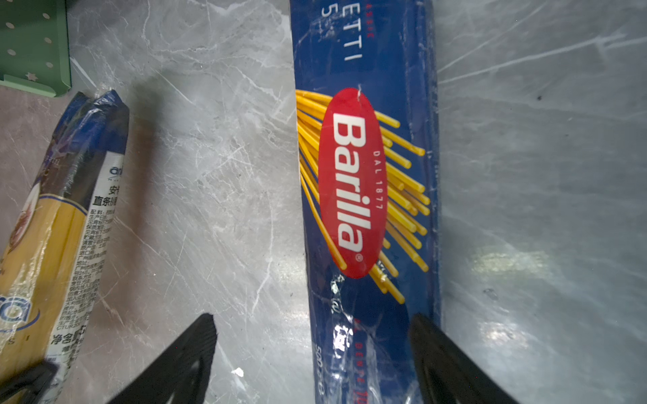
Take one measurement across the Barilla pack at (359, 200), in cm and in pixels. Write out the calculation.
True size ≈ 6.5 cm
Opposite edges: (302, 204), (437, 196)
Size in the image = √((437 − 302)² + (204 − 196)²) = 135 px
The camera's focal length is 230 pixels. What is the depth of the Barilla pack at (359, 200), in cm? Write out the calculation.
Depth = focal length × true size / size in the image = 230 × 6.5 / 135 = 11.1 cm
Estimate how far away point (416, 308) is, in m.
0.10
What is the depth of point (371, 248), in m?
0.10
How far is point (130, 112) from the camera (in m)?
0.25
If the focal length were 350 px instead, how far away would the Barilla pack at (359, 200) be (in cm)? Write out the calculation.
Depth = focal length × true size / size in the image = 350 × 6.5 / 135 = 16.9 cm
